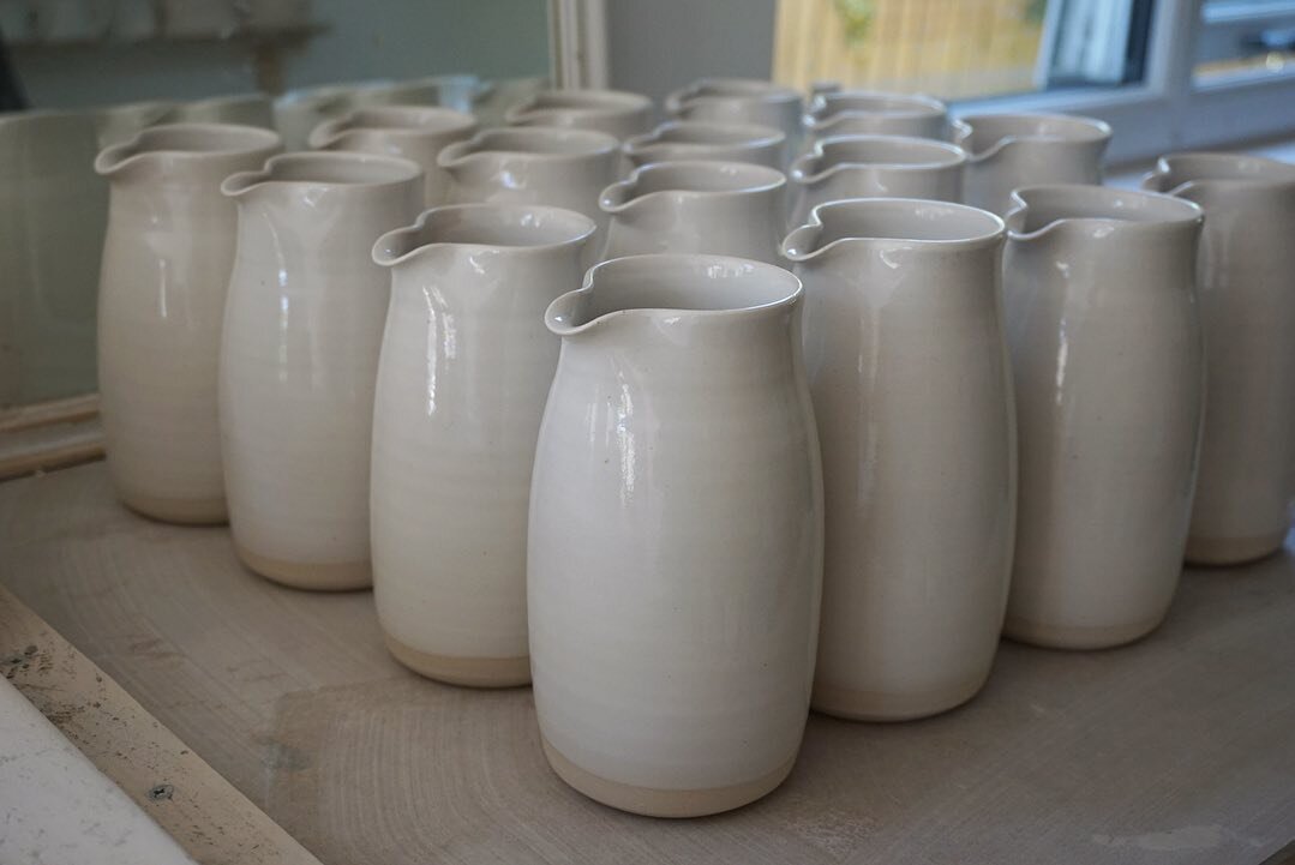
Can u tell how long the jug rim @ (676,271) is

Roughly 9.2 centimetres.

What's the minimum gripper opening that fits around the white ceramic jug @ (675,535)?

That'd be about 10.3 centimetres.

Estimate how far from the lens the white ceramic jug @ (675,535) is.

Looks like 77.4 centimetres.

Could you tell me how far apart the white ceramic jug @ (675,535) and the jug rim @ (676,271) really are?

Around 11.0 centimetres.

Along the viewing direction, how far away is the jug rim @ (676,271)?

About 82.7 centimetres.

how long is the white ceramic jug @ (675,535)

Around 20.0 centimetres, longest side.

